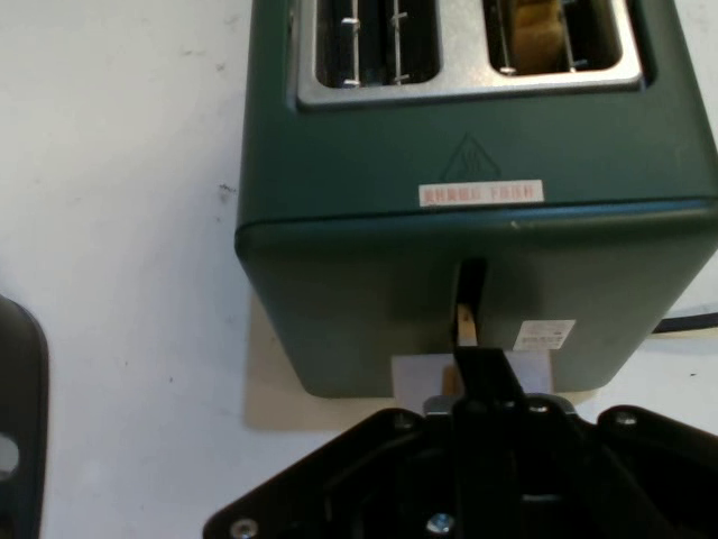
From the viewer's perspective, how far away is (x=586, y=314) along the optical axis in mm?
213

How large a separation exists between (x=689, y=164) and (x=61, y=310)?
0.300 meters

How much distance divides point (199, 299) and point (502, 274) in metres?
0.201

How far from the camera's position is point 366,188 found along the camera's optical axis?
17.4 centimetres

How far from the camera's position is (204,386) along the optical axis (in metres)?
0.325

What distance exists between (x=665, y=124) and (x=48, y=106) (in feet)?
1.171

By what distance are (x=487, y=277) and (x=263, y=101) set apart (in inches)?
3.12

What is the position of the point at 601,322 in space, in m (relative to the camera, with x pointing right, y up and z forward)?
(0.078, -0.017, 0.219)

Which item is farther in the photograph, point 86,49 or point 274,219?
point 86,49

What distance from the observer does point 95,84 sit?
41.1 centimetres

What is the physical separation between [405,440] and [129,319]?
0.811ft

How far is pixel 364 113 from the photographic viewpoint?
0.603 ft

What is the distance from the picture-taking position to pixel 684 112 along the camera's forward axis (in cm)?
17.7

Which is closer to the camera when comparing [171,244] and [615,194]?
[615,194]

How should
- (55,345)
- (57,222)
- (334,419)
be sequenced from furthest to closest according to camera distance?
1. (57,222)
2. (55,345)
3. (334,419)

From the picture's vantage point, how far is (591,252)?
6.83 inches

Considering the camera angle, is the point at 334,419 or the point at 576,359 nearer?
the point at 576,359

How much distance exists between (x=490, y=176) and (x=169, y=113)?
27.6cm

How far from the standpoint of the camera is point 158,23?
42.8 centimetres

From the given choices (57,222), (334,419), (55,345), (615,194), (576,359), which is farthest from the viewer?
(57,222)

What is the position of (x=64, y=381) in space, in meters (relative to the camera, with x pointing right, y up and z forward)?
(-0.144, -0.055, 0.334)

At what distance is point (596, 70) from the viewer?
19.7 cm

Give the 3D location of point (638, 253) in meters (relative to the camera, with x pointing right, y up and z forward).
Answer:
(0.071, 0.004, 0.175)
